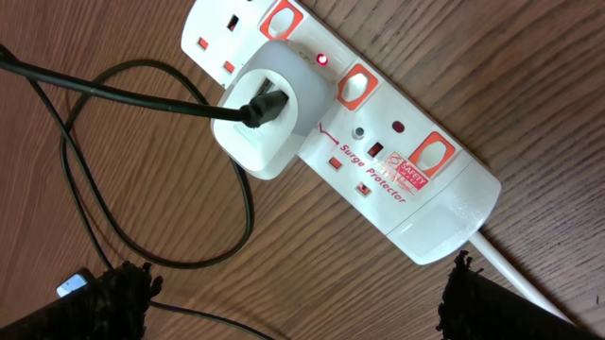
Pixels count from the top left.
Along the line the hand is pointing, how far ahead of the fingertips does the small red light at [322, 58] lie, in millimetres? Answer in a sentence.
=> Projected onto the approach axis, the distance from the fingertips to the small red light at [322, 58] comes to 102 mm.
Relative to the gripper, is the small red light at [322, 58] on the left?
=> no
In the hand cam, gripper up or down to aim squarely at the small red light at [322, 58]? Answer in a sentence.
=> To line up on the small red light at [322, 58], the camera view shows the gripper should go up.
